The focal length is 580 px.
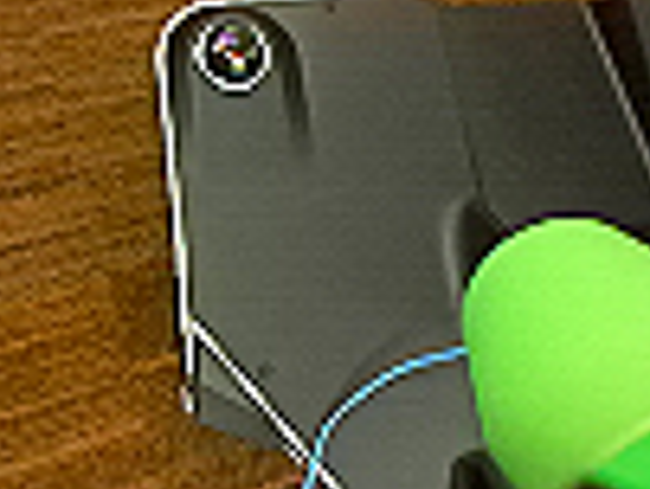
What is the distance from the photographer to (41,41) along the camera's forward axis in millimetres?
717

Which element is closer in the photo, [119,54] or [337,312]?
[337,312]

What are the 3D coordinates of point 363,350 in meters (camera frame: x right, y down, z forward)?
(0.027, 0.073, 0.403)

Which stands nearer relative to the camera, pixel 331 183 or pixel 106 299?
pixel 331 183

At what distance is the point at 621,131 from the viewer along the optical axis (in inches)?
19.55

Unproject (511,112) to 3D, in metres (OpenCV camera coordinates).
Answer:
(0.160, -0.114, 0.483)

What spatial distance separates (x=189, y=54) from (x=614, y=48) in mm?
381

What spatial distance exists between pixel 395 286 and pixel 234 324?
0.114 metres

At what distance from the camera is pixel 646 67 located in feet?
1.625

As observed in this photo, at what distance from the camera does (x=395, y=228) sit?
0.423m

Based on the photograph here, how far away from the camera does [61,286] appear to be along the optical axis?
69.0 centimetres

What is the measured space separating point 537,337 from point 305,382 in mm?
277

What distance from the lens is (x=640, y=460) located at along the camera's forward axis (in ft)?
0.464

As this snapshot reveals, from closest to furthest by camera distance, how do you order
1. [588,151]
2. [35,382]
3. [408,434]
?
1. [408,434]
2. [588,151]
3. [35,382]

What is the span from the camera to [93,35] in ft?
2.370

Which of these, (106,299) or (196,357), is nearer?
(196,357)

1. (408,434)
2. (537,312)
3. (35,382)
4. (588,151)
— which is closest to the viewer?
(537,312)

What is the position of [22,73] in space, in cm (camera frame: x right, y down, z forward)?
(-34.2, -19.7, 71.1)

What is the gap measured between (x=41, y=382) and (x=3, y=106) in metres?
0.313

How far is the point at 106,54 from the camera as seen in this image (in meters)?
0.721

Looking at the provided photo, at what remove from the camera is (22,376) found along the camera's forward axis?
679mm

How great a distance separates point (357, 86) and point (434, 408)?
24.6 centimetres
